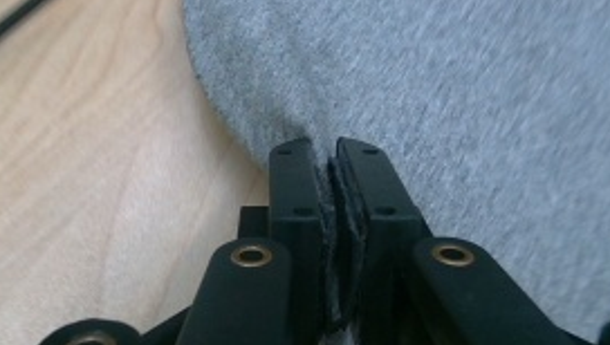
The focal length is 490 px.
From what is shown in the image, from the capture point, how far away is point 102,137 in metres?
0.13

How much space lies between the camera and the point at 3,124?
0.13 metres

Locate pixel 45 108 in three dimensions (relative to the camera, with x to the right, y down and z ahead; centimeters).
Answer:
(-7.2, -1.8, 13.3)

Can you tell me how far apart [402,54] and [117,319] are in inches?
4.04

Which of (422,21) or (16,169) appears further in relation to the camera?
(422,21)

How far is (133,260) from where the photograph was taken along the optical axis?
0.12m

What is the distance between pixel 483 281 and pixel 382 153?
4.2cm

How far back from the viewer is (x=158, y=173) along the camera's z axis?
0.13 metres

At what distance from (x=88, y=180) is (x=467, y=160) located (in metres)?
0.10

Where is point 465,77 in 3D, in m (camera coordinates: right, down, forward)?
(0.045, -0.027, 0.139)

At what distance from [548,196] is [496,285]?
64mm

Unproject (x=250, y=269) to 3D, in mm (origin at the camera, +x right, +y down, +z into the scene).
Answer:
(-8, 14, 71)

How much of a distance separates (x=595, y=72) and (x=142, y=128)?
13.2 centimetres

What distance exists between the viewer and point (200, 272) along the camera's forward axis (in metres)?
0.12

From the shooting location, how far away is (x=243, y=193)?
4.99 inches

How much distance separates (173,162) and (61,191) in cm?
2.9

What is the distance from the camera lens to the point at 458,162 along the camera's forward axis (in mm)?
122

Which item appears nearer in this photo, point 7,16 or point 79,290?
point 79,290

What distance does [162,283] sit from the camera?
11.5 centimetres

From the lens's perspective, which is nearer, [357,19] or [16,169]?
[16,169]

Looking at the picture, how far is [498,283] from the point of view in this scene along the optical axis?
0.219ft
